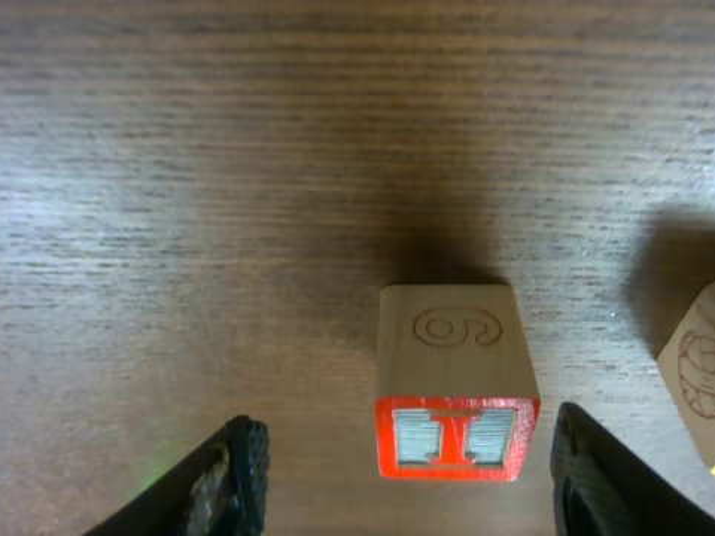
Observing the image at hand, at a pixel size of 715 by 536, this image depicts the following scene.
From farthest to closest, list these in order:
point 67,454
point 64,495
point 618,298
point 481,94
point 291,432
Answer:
1. point 64,495
2. point 67,454
3. point 291,432
4. point 618,298
5. point 481,94

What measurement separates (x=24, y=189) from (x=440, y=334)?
0.293ft

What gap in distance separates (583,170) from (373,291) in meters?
0.05

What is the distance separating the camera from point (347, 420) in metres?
0.15

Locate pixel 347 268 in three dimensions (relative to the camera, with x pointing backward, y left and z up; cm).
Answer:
(-10.8, 0.2, 0.0)

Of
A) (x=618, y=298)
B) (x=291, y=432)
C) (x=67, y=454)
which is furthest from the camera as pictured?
(x=67, y=454)

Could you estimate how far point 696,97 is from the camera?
77mm

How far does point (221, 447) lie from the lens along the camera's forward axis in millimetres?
81

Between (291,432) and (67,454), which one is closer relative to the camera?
(291,432)

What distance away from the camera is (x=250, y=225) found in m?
0.10

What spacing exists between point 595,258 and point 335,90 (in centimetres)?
6.4

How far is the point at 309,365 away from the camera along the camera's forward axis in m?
0.13

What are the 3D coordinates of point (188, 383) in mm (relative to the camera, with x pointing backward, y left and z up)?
(-141, 48, -33)

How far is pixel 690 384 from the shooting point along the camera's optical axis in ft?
0.34

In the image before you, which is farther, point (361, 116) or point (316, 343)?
point (316, 343)

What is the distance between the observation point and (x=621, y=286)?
0.10 m

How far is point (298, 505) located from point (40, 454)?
0.302 feet

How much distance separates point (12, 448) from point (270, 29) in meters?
0.17

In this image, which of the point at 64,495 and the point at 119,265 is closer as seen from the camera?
the point at 119,265

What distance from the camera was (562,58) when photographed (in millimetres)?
76

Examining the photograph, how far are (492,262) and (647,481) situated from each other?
5.2 centimetres

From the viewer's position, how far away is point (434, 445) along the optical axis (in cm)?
9.5

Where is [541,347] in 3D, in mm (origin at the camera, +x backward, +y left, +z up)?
(-119, -47, -20)
